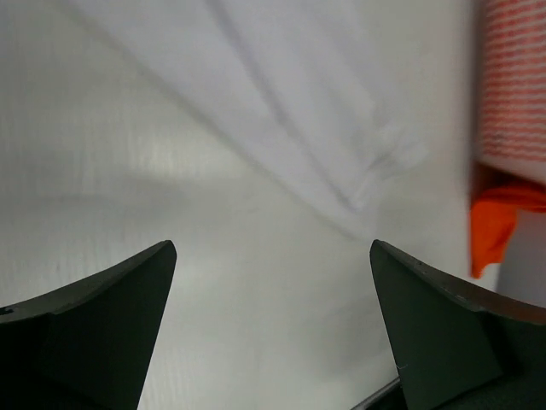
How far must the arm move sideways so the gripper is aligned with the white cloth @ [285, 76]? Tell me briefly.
Roughly 1.1cm right for the white cloth @ [285, 76].
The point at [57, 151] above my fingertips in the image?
Yes.
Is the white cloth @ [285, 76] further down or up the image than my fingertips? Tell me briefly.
The white cloth @ [285, 76] is further up in the image.
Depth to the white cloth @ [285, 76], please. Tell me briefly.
Close to 24.0cm.
